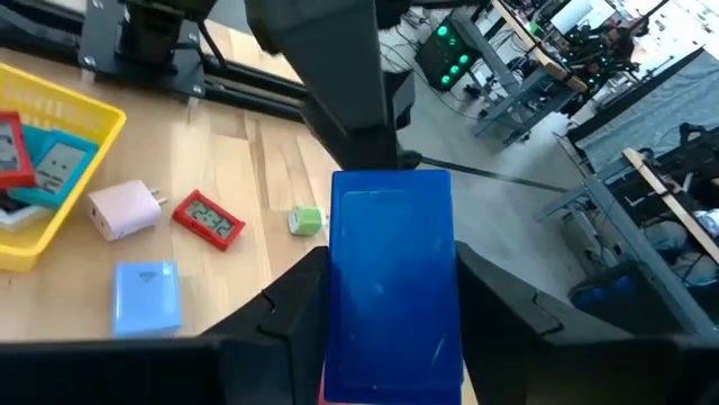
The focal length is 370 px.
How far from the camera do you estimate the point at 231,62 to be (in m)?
0.516

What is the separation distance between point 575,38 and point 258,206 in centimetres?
359.3

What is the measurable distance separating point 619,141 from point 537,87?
2.232 m

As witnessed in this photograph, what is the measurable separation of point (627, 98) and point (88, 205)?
5.727 meters

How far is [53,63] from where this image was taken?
377 mm

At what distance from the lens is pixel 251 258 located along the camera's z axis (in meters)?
0.379

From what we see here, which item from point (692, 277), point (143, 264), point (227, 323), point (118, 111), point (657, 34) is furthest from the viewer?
point (657, 34)

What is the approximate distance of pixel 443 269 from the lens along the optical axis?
0.312 ft

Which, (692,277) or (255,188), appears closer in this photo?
(255,188)

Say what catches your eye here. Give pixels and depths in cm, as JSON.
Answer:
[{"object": "lavender block", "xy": [148, 298], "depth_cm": 28.1}, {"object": "pale wood-grain worktop", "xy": [235, 158], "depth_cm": 44.5}, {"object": "yellow tray", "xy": [67, 113], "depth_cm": 31.4}]

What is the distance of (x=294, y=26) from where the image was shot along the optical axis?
0.103 m

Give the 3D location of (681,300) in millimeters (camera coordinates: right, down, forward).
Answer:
(1959, 610, 2190)

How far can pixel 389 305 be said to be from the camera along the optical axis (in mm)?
94

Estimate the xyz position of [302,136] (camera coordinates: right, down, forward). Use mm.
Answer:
(-82, -94, 542)

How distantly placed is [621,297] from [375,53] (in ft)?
9.329

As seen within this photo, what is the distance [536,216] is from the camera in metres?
3.054

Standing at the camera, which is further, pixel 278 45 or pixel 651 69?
pixel 651 69

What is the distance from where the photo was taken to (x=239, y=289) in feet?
1.155
